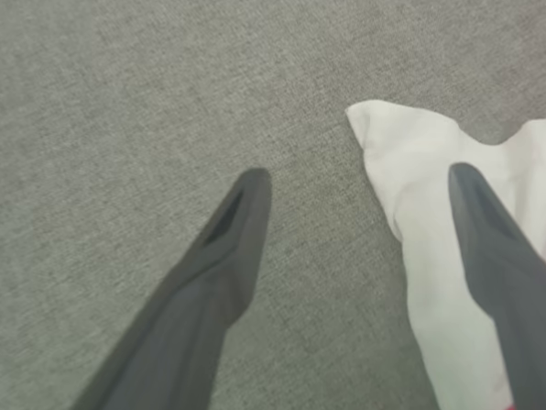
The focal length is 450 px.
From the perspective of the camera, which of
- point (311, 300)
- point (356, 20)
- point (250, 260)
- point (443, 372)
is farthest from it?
point (356, 20)

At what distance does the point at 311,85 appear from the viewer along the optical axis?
7.15 inches

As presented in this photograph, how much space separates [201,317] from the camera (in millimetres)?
76

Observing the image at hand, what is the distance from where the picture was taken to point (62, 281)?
0.556ft

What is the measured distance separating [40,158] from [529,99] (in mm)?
193

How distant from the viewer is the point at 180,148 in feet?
0.589

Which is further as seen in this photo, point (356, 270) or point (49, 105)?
point (49, 105)

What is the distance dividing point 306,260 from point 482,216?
88mm

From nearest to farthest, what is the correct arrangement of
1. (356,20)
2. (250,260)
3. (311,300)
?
1. (250,260)
2. (311,300)
3. (356,20)

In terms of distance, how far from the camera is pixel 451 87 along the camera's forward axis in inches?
6.85

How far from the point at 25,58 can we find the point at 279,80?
0.343 ft

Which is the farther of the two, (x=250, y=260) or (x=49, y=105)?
(x=49, y=105)

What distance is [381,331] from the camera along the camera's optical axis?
5.99 inches

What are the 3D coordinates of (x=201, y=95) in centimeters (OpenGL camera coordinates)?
(-2.8, 4.4, -18.6)

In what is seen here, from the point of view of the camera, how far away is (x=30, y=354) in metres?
0.164

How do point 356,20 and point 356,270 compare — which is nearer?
point 356,270

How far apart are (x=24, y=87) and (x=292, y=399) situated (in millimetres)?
157

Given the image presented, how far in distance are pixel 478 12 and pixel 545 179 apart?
0.306 ft

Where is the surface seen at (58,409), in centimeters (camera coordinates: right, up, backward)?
(-6.3, -6.0, -15.8)

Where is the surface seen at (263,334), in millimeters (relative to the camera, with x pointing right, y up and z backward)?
(-2, -42, -156)

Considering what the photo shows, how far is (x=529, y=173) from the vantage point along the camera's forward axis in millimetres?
142

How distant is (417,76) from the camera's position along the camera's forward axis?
6.99 inches

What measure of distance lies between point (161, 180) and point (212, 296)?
0.105 meters
